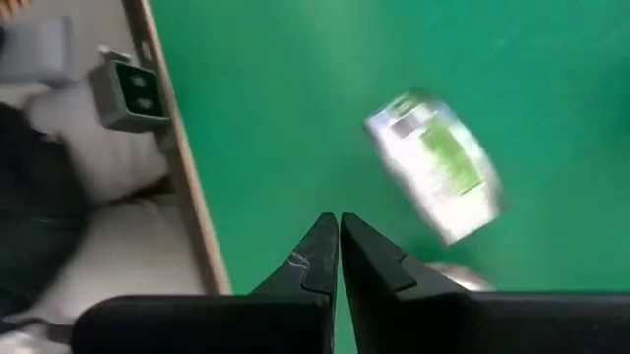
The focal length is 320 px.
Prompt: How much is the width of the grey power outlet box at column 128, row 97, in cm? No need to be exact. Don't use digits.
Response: Five centimetres

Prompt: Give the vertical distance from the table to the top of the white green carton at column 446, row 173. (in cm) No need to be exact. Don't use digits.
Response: Eight centimetres

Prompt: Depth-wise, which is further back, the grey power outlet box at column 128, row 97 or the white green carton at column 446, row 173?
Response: The grey power outlet box

